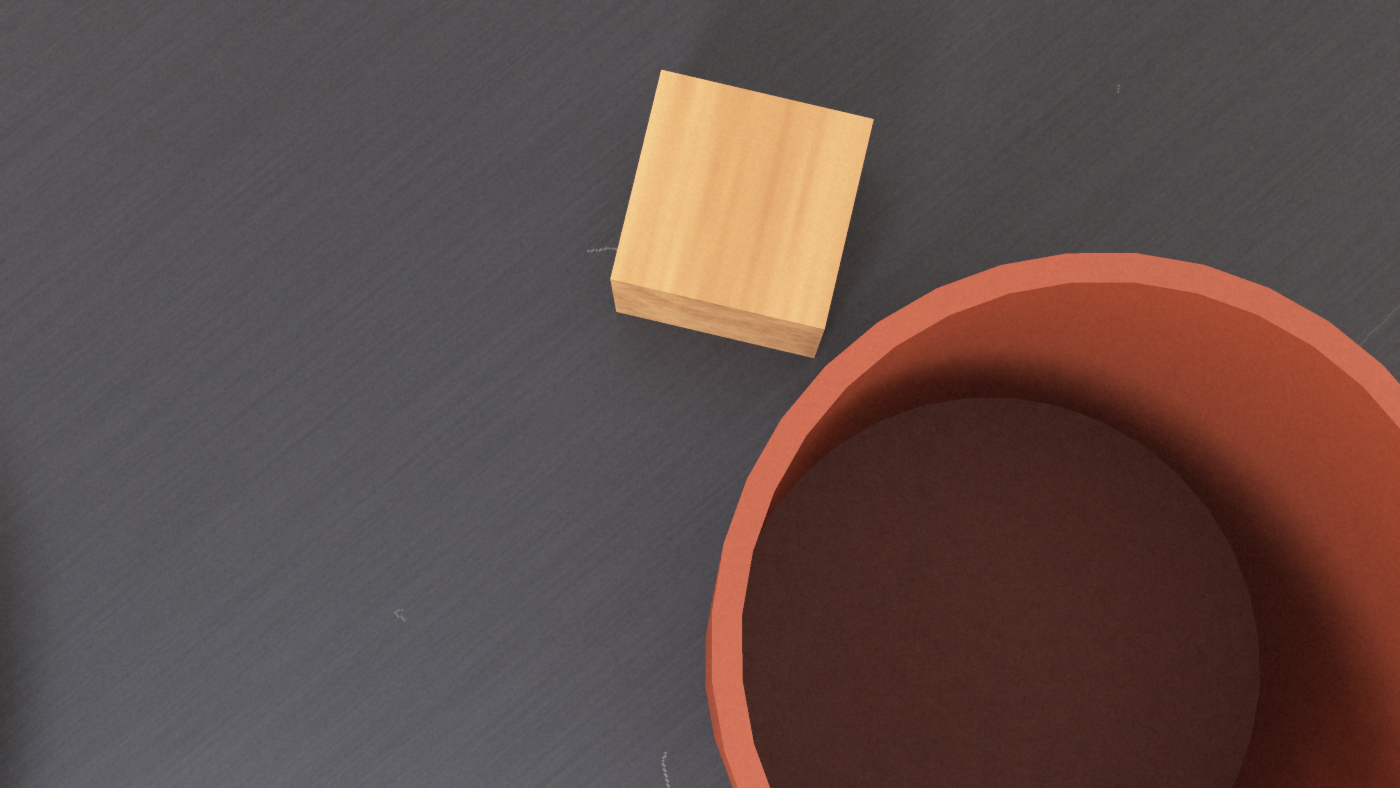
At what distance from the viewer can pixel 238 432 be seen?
366 millimetres

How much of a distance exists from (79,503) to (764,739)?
0.101m

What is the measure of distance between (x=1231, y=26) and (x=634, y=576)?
0.379 feet

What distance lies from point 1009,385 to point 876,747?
0.053 metres

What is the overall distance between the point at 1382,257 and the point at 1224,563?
1.96 inches

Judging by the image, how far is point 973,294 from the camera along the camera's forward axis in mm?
263

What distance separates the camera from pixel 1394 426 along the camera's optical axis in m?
0.263

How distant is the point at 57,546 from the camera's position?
364 mm

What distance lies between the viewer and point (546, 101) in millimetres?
372

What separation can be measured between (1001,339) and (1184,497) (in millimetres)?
71

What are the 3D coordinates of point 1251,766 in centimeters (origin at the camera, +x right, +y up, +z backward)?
(7.4, -5.0, -35.1)

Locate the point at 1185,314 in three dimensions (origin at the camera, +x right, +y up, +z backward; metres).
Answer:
(0.051, 0.008, -0.275)

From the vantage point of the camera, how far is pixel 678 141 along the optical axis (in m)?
0.342

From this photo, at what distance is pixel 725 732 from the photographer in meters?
0.258

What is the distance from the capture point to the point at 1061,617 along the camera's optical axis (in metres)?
0.359

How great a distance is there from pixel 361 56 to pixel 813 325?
0.081 m

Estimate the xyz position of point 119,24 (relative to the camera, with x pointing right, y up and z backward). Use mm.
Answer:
(-83, 53, -373)

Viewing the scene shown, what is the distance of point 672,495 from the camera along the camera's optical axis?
365 mm
